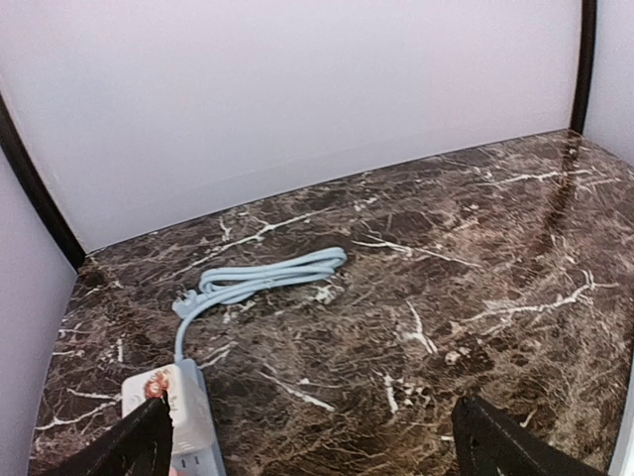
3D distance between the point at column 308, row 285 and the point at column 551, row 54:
28.6 inches
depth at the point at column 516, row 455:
2.2 inches
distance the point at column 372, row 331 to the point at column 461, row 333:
3.6 inches
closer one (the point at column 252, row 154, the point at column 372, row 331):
the point at column 372, row 331
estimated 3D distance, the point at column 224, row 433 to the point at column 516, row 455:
11.1 inches
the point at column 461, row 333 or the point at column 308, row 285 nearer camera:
the point at column 461, row 333
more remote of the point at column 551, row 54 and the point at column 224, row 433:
the point at column 551, row 54
